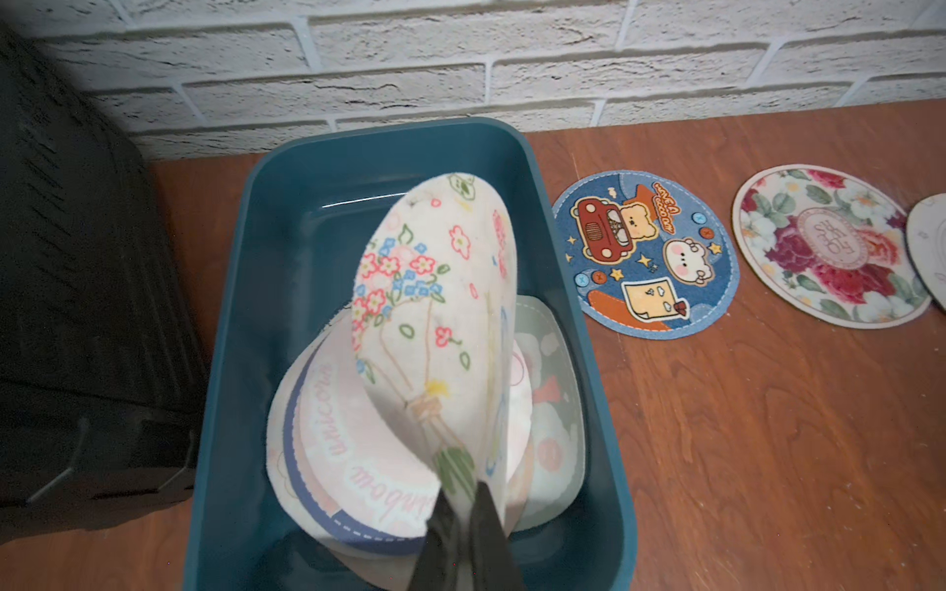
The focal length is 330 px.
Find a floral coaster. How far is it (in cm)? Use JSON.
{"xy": [819, 228], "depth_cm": 33.8}
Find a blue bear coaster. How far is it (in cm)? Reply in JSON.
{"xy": [648, 245], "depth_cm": 33.3}
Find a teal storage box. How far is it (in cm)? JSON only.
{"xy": [320, 193], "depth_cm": 33.9}
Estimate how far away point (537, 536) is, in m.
0.241
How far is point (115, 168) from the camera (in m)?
0.297
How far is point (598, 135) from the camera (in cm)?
39.7
